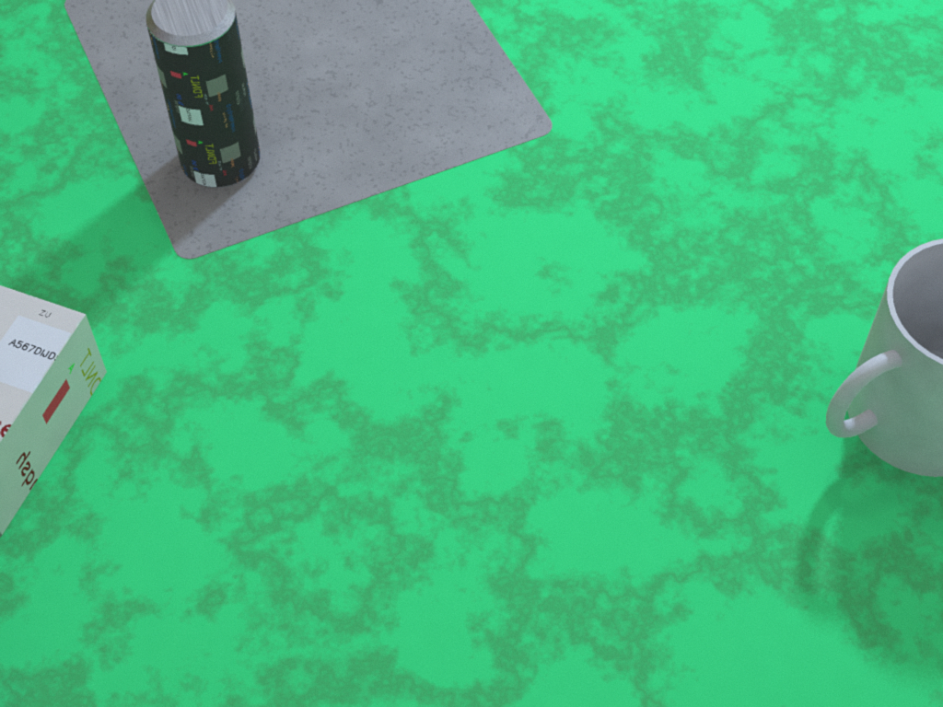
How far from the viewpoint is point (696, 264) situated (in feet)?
3.100

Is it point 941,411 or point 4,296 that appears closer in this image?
point 941,411

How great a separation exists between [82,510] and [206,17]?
297 millimetres

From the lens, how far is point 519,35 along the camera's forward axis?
3.487ft

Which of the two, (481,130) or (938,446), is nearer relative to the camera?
(938,446)

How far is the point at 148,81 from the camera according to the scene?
1.037m

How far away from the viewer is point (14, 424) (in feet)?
2.659

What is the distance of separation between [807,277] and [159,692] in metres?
0.464

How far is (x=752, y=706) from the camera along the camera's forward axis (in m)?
0.779

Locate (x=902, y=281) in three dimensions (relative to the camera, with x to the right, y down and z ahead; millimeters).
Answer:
(241, -40, 834)

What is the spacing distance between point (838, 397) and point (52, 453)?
1.461ft

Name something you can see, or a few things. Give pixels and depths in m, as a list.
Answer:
- can [205,88]: 0.902 m

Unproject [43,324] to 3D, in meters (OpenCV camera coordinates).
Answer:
(-0.242, -0.016, 0.845)

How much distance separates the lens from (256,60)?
41.27 inches

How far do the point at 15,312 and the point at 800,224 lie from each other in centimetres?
49.0

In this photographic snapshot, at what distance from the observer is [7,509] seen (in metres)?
0.833

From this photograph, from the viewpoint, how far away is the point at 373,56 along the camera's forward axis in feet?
3.445

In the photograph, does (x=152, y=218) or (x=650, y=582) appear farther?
(x=152, y=218)
